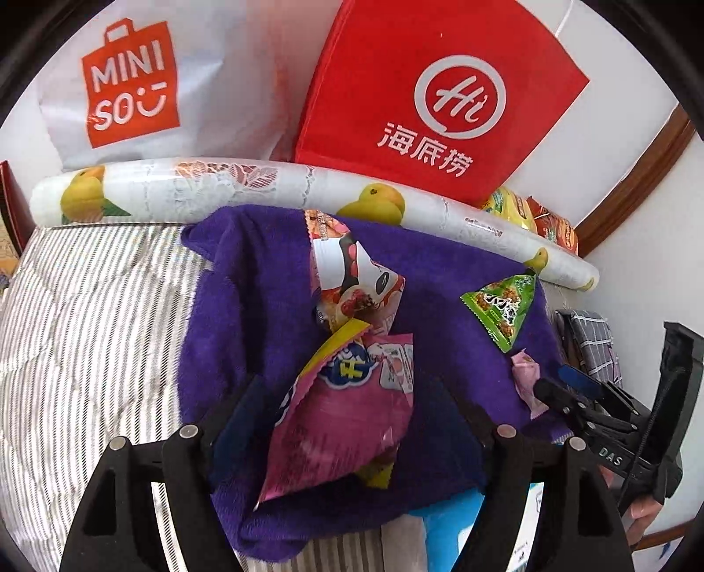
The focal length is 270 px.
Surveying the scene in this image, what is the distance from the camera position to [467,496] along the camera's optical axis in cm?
11.2

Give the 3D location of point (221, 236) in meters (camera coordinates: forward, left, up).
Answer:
(0.159, 0.082, 0.045)

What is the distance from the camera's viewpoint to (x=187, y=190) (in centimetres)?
15.5

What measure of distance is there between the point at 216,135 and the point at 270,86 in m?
0.060

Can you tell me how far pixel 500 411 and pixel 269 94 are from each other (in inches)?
13.32

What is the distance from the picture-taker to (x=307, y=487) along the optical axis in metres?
0.101

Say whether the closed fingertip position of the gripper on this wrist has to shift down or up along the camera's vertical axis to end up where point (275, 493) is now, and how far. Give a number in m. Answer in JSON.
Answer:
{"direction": "down", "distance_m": 0.050}

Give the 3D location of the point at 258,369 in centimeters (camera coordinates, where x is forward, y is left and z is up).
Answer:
(15.9, 5.5, -4.0)

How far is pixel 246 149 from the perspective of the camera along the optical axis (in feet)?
0.616

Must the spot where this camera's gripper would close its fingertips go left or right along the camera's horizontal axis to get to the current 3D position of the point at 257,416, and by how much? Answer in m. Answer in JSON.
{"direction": "left", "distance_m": 0.035}

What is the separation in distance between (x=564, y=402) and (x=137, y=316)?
1.041 feet

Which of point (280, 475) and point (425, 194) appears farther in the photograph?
point (425, 194)

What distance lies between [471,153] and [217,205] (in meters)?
0.230

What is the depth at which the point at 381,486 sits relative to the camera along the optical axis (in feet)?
0.465

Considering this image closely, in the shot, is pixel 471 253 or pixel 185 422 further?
pixel 471 253

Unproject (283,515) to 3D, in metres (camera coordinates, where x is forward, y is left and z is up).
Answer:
(0.098, 0.031, -0.101)

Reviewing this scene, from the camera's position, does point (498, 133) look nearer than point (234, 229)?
No

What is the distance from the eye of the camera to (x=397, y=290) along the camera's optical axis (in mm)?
164

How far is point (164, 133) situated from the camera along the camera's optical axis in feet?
0.426

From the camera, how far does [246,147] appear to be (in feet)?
0.608

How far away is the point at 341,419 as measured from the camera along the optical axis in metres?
0.110

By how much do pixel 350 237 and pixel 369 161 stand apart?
0.125 meters

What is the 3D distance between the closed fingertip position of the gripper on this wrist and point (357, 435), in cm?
3.2

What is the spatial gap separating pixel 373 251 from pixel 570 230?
0.501 metres

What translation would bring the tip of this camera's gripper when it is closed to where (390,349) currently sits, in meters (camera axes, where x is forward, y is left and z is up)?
(0.014, -0.024, 0.011)

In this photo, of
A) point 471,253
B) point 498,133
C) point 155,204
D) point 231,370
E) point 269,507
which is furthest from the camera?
point 471,253

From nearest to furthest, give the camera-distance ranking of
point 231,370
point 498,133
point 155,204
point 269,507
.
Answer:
point 269,507
point 231,370
point 155,204
point 498,133
